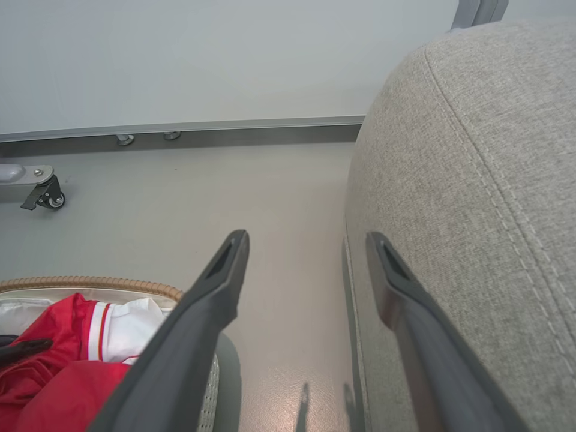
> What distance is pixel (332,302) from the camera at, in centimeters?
44.3 cm
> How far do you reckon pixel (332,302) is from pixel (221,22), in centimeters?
47.0 cm
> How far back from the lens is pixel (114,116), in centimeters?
59.6 cm
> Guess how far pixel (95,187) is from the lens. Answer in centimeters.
62.5 cm
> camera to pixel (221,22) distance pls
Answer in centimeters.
46.1 cm
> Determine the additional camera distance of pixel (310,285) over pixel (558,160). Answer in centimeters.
33.2 cm
